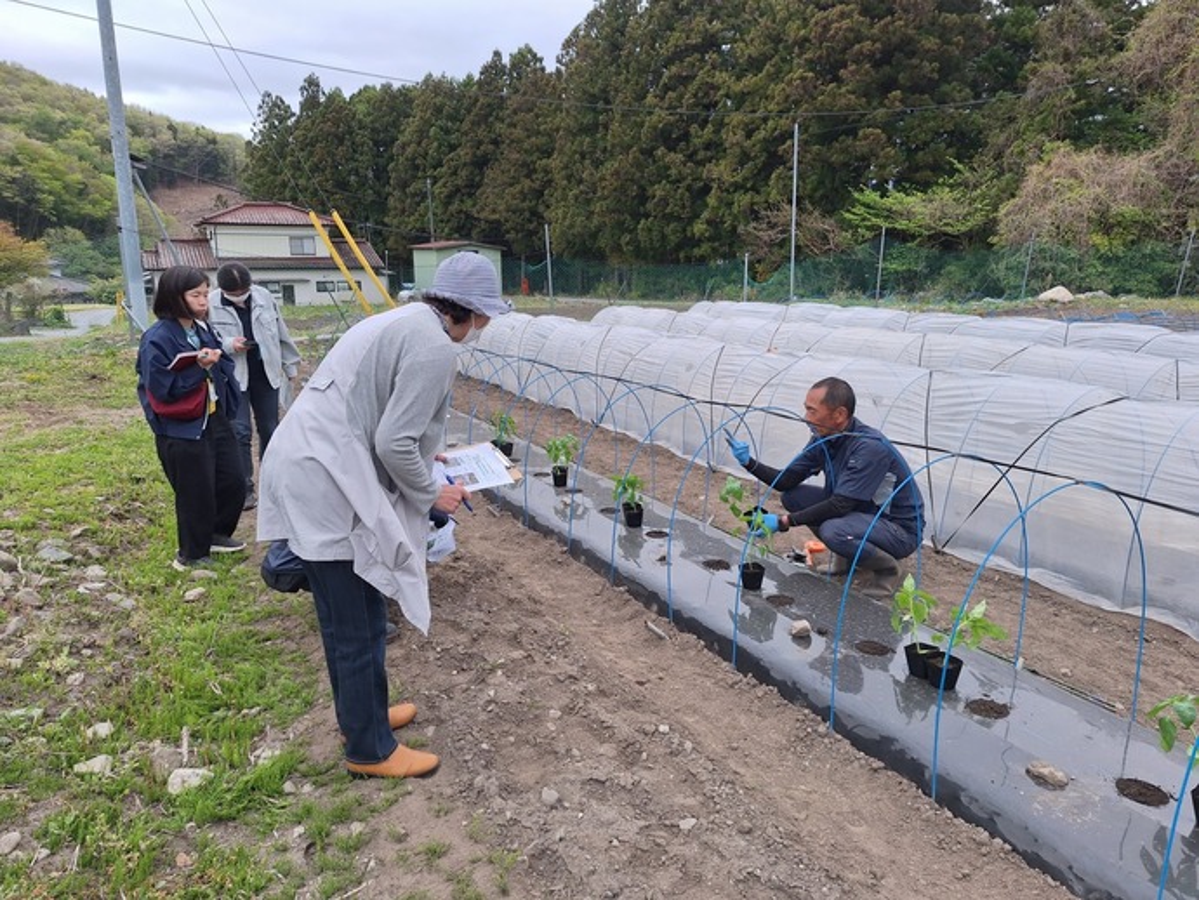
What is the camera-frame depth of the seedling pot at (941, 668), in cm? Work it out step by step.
Edges: (944, 652), (932, 687)
Physical size across the line of sight ≈ 15.8 cm
Size in pixels = sqrt((944 - 932)^2 + (687 - 652)^2) = 37 px
Focal length ≈ 740 px
Depth = focal length * physical size / size in pixels = 740 * 15.8 / 37 = 316.0 cm
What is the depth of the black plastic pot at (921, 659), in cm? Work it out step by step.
Edges: (921, 642), (921, 680)
Physical size across the line of sight ≈ 16.5 cm
Size in pixels = 680 - 642 = 38 px
Depth = focal length * physical size / size in pixels = 740 * 16.5 / 38 = 321.3 cm
